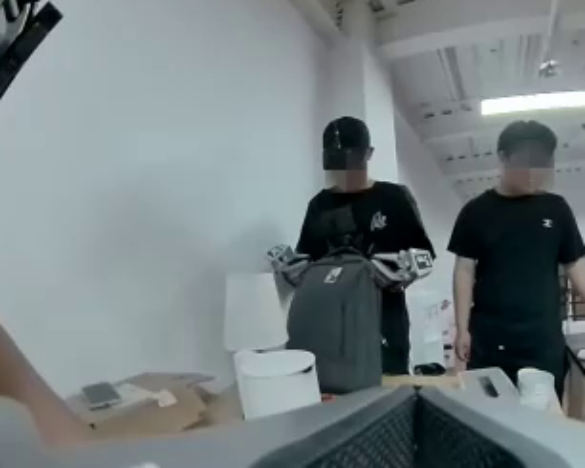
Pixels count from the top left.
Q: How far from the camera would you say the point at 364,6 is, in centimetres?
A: 176.8 centimetres.
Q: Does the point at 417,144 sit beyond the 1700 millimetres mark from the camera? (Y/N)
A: Y.
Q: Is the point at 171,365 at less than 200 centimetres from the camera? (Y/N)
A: Y.
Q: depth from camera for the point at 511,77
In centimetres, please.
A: 226.8 centimetres.
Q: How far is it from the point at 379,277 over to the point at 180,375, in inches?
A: 24.5 inches.
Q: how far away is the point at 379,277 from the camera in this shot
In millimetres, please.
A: 848 millimetres.
